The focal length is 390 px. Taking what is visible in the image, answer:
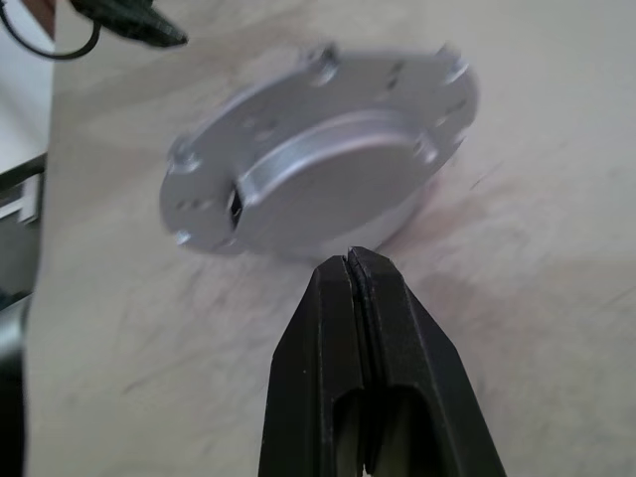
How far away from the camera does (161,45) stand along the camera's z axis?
0.22m

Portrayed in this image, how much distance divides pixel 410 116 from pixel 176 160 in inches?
2.54

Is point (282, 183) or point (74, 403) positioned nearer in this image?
point (282, 183)

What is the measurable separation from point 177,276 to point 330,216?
0.371ft

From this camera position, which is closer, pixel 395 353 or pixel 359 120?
pixel 395 353

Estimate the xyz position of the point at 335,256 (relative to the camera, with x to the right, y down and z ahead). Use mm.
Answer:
(6, 5, 105)

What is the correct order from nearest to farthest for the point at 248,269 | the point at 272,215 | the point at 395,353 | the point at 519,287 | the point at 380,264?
the point at 395,353 < the point at 380,264 < the point at 272,215 < the point at 519,287 < the point at 248,269

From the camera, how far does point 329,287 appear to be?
7.6cm

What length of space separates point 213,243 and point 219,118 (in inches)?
1.84

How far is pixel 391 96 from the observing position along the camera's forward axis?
0.338 ft

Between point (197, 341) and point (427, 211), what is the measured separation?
0.13 meters

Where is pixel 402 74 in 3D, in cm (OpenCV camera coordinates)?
(2.2, -4.1, 9.8)

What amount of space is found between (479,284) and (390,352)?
121mm

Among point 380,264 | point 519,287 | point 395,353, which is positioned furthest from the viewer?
point 519,287

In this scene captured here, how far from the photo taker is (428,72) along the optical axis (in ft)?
0.33

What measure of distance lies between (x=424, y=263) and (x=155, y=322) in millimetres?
132

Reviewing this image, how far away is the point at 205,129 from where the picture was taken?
9.2 centimetres

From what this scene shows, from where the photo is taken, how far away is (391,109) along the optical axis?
0.11m

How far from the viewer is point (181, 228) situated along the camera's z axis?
0.12 m

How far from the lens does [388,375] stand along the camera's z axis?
58 millimetres

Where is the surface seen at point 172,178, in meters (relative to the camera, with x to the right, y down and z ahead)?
(-0.036, -0.015, 0.101)

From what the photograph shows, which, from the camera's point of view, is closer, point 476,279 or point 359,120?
point 359,120

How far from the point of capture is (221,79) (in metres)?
0.32
